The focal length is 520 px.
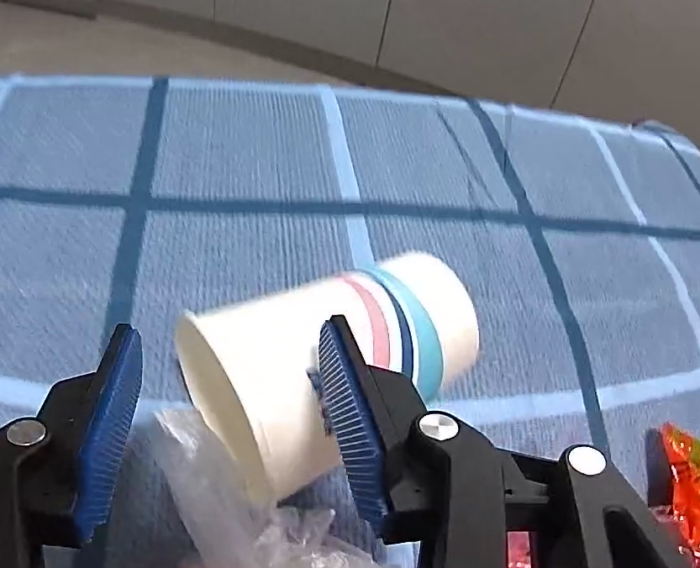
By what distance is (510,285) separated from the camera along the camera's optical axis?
0.822ft

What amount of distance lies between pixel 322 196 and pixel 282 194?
0.065ft

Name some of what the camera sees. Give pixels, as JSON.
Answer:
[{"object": "tipped paper cup", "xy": [316, 374]}]

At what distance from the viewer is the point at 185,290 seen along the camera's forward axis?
213 mm

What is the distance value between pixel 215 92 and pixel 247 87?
0.069 ft

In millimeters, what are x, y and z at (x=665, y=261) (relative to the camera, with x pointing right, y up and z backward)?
(209, 5, -295)

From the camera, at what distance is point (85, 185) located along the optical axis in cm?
23.3

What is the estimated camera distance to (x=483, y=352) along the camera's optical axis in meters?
0.225

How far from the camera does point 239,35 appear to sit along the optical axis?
1.180 metres

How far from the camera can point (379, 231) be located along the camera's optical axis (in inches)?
9.91

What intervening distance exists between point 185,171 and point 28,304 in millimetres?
106

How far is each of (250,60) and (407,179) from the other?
1099 mm

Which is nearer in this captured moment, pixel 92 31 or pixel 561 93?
pixel 561 93

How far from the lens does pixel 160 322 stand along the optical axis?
0.202 metres

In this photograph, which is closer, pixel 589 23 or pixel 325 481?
pixel 325 481

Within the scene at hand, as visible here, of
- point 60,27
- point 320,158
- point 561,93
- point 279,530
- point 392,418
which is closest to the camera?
point 392,418

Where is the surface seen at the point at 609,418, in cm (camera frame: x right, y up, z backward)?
(12.6, -6.6, -22.1)

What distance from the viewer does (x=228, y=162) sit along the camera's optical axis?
0.261m
